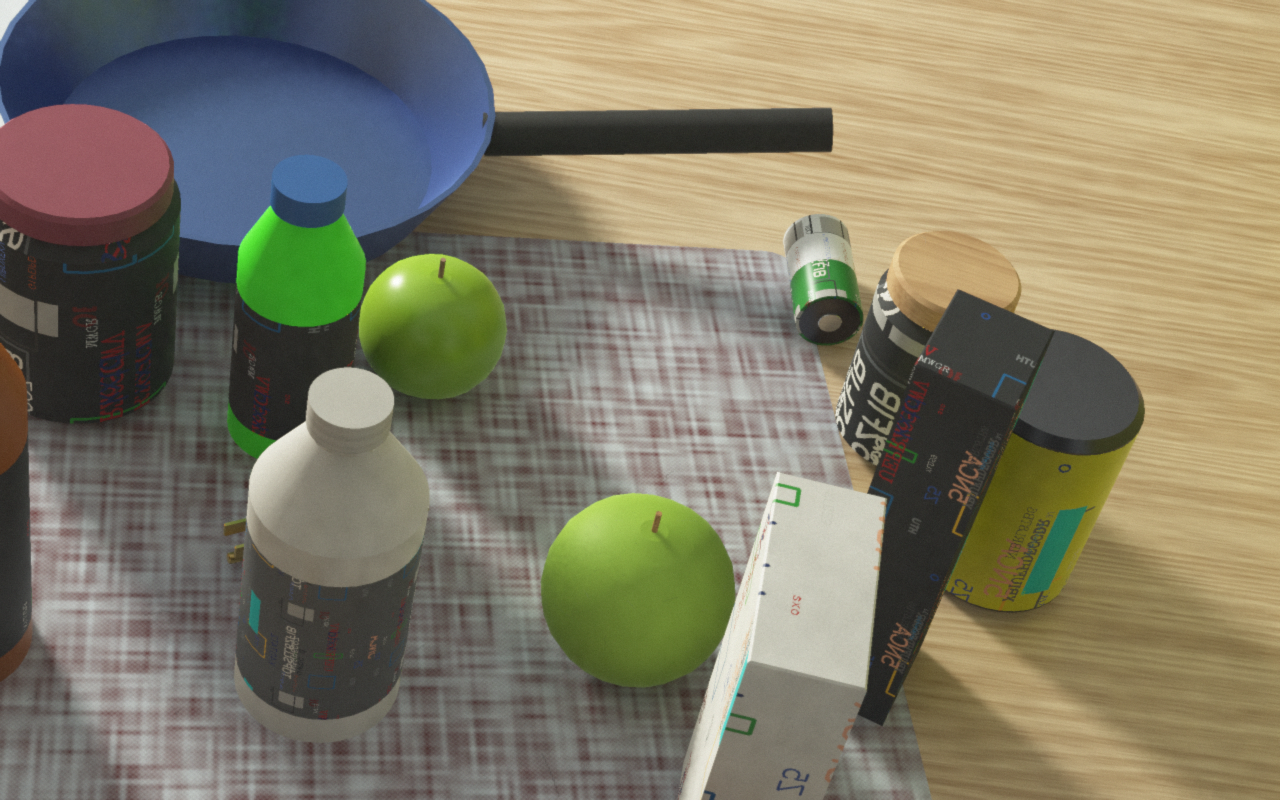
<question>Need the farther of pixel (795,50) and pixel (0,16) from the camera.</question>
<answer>Pixel (0,16).</answer>
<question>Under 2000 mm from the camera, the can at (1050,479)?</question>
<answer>Yes.</answer>
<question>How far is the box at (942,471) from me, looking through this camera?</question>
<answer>About 819 mm.</answer>
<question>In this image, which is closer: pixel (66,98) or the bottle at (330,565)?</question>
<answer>The bottle at (330,565).</answer>
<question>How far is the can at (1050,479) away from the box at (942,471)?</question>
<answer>About 109 mm.</answer>
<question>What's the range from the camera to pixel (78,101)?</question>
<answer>About 1104 mm.</answer>
